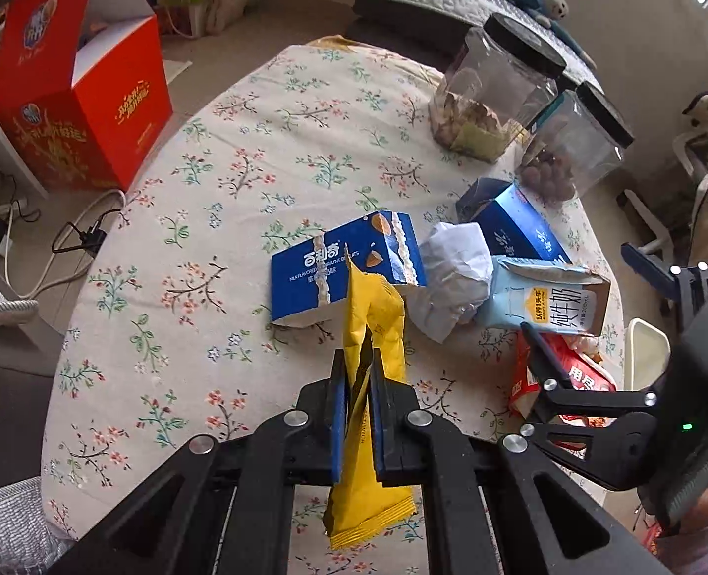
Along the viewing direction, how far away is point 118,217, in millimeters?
Approximately 209 millimeters.
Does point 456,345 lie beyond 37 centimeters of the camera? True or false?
false
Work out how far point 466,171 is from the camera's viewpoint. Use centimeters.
That's 31.2 centimeters.
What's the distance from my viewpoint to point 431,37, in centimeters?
Depth: 42.7 centimeters.
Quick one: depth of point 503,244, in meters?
Looks like 0.250 meters.
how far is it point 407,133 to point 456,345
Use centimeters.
Best guess: 23.1 centimeters.
